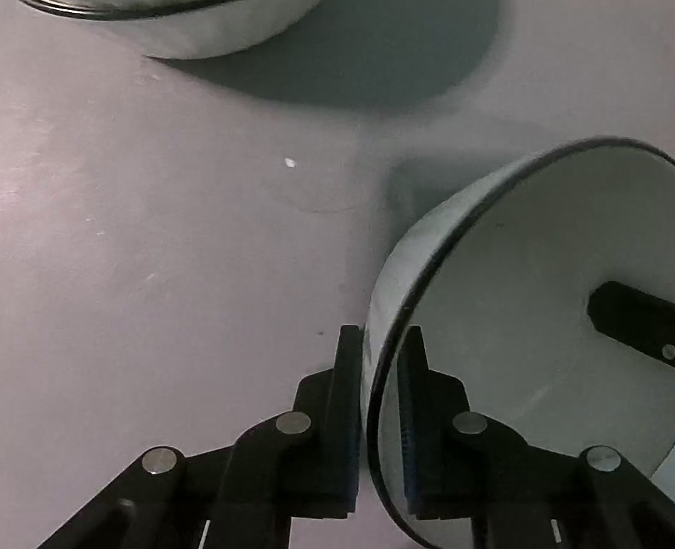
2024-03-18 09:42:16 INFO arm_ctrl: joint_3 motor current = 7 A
Please report the distance between the lens and the point located at [95, 244]. A rough figure will do. Approx. 12 centimeters
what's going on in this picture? a black robot gripper has its two fingers on either side of the dark rim of a round, pale container on a plain greyish surface.
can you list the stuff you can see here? gripper, two pale dark-rimmed containers, plain surface
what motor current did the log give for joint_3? 7 A
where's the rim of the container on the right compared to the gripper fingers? it's between the two gripper fingers.
